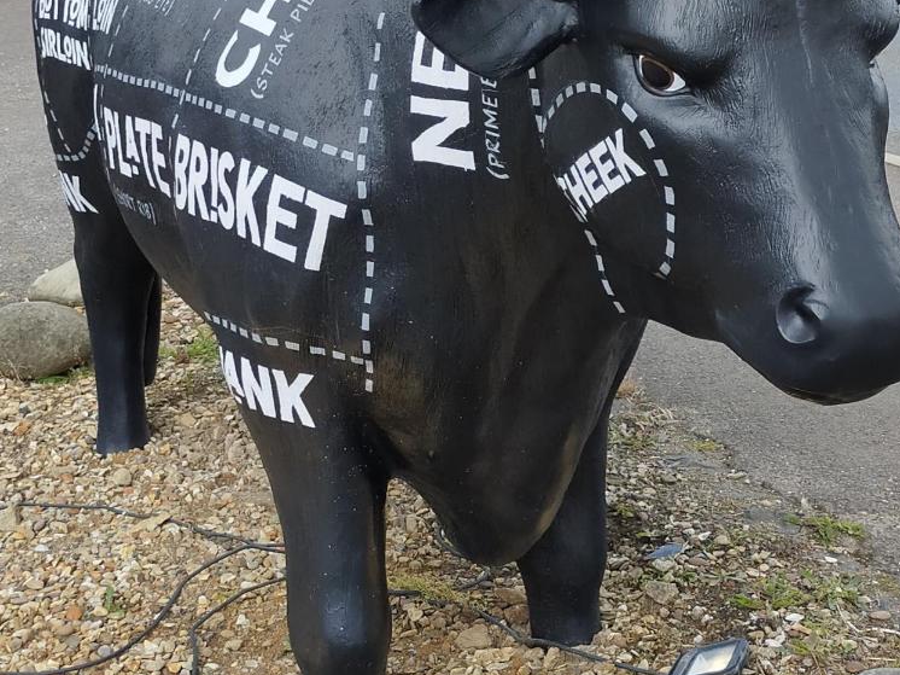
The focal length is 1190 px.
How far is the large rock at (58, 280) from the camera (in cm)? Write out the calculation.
Edge pixels: (28, 291), (81, 291)
True size ≈ 25.1 cm
Size in pixels = 81 − 28 = 53 px
Depth = focal length × true size / size in pixels = 1190 × 25.1 / 53 = 563.6 cm
